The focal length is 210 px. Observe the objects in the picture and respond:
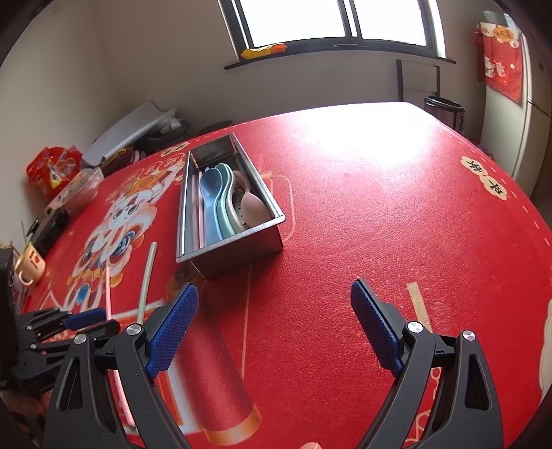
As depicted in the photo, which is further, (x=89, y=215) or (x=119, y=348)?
(x=89, y=215)

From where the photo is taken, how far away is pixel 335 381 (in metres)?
0.110

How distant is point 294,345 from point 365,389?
0.061 metres

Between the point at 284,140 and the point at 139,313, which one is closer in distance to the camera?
the point at 139,313

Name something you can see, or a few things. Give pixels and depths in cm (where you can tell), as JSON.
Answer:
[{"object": "plastic container", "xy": [79, 190]}, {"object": "bin", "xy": [445, 111]}, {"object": "tray", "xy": [242, 249], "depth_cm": 18.2}, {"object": "cup", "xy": [31, 268]}, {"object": "pink spoon", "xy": [254, 207], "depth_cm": 20.5}]

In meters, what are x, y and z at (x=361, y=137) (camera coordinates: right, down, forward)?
(0.159, -0.163, 0.331)

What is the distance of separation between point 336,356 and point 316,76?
4.301 ft

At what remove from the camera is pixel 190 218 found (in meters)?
0.223

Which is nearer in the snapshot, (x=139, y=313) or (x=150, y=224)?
(x=139, y=313)

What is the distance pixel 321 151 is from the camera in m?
0.321

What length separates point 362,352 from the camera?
0.119m

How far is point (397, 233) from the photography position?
0.179 m

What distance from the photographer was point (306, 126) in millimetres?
418

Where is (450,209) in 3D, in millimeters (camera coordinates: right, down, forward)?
(201, -22, 178)

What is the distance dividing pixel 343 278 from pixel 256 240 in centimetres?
8.0

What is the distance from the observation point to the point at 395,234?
0.179 m

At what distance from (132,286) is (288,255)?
0.191 meters

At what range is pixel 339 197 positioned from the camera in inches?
9.20
